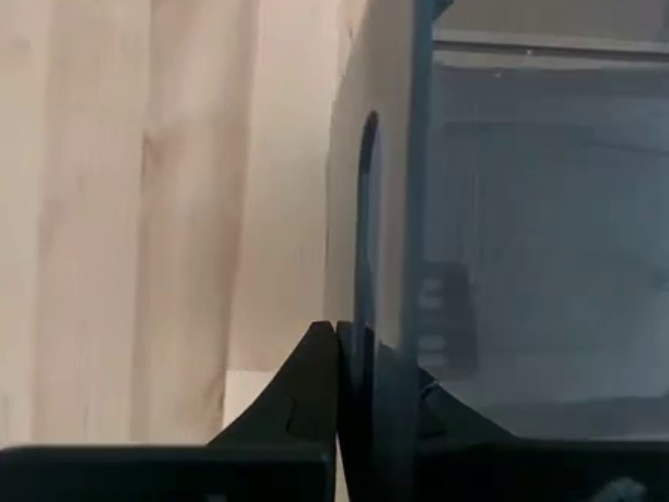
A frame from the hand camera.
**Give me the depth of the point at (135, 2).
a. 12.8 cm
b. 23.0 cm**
b. 23.0 cm

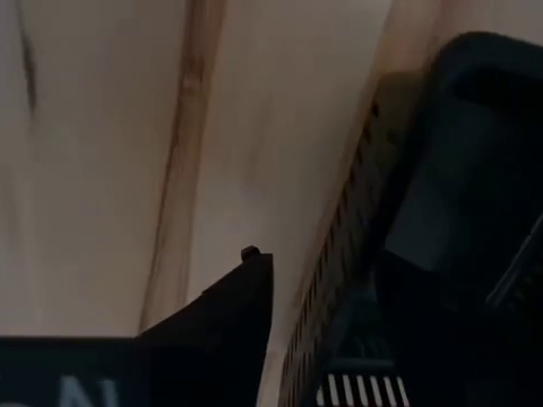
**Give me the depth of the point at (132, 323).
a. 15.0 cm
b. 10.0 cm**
a. 15.0 cm

